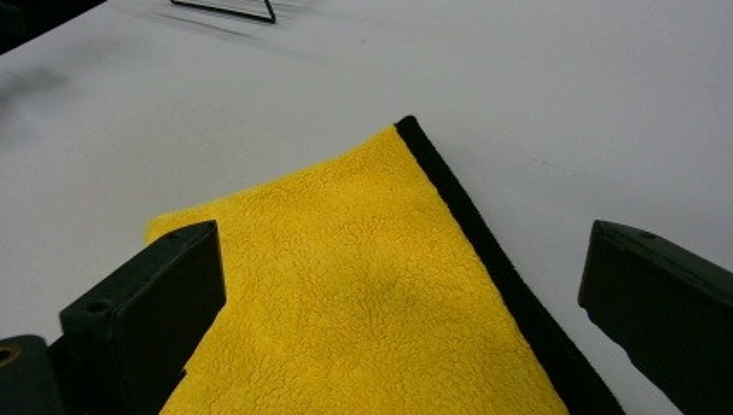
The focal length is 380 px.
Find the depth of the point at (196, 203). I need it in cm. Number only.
22.4
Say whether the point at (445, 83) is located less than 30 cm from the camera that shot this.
yes
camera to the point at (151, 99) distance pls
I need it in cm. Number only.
31.9
